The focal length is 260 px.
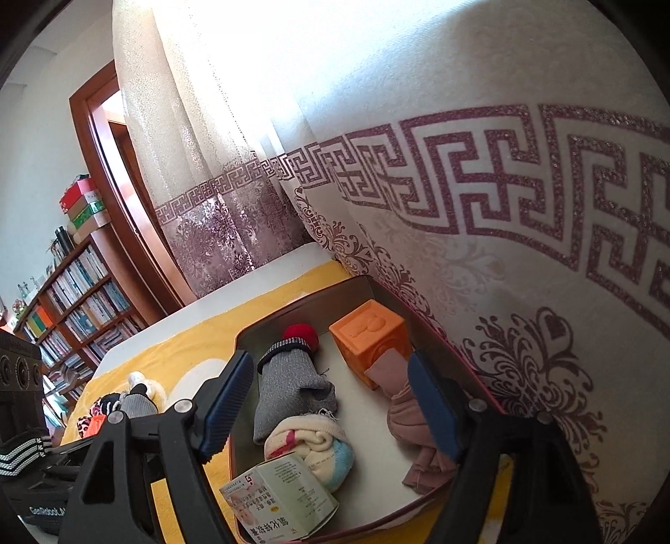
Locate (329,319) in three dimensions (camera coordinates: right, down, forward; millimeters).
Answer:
(-1, 42, 320)

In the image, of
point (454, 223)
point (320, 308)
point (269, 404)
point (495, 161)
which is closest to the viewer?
point (495, 161)

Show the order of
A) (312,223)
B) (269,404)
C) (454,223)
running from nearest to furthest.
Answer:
(454,223), (269,404), (312,223)

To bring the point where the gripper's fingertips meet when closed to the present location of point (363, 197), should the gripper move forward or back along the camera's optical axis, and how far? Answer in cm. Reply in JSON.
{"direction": "forward", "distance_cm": 2.8}

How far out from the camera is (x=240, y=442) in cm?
17.3

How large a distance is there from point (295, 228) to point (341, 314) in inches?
15.35

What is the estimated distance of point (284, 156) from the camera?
0.40 metres

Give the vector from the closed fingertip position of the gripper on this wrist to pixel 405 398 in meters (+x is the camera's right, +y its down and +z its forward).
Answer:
(0.050, 0.040, 0.029)

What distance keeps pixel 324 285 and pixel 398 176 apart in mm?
337

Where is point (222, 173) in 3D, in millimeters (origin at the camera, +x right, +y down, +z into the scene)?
(-247, -258, 512)

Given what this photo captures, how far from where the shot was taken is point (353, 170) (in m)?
0.14

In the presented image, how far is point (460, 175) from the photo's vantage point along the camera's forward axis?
7.8 centimetres

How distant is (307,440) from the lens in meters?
0.16

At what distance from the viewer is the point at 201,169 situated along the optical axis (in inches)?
22.26

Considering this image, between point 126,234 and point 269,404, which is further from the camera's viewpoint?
point 126,234

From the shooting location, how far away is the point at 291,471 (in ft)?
0.41

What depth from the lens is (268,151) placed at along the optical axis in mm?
427

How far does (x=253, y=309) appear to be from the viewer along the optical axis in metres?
0.45

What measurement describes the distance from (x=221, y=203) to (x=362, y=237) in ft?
1.79

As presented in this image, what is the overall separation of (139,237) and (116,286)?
0.33 meters

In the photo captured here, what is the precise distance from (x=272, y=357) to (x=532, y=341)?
23.1 centimetres

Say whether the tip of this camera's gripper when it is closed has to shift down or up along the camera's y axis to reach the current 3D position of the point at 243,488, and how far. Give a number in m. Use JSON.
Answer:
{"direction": "down", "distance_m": 0.080}

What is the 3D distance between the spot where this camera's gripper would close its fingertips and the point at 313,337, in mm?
158

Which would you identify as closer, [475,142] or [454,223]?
[475,142]

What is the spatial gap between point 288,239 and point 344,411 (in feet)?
1.64

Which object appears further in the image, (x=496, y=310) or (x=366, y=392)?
(x=366, y=392)

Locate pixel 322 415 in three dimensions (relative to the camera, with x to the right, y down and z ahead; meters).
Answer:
(-0.006, 0.099, 0.179)
